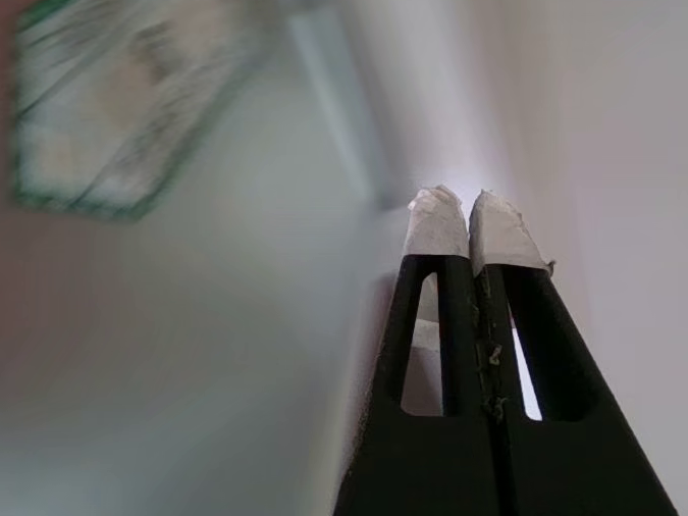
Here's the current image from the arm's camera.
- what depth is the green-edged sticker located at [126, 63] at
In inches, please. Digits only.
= 19.0
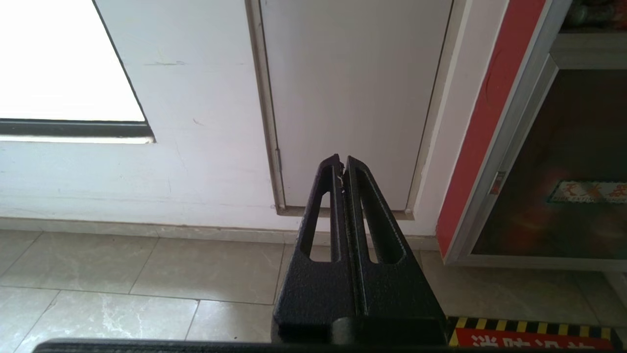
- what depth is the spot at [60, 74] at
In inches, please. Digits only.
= 43.1
